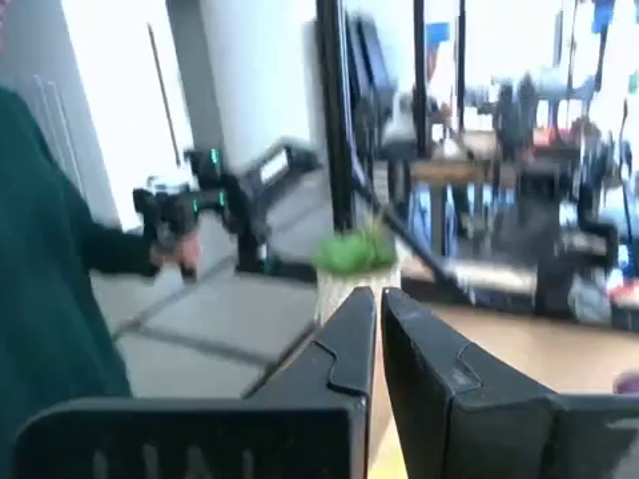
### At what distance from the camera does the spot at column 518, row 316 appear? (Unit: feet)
about 2.4 ft

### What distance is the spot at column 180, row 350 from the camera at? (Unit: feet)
about 8.2 ft

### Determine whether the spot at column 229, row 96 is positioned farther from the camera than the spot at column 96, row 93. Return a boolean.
true

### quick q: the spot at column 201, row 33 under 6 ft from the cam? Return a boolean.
false

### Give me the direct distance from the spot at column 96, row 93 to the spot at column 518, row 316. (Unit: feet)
about 12.9 ft

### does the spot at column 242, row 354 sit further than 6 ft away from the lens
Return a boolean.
true

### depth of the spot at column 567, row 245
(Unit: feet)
about 1.6 ft

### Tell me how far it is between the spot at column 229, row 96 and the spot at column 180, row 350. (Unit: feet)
about 8.8 ft

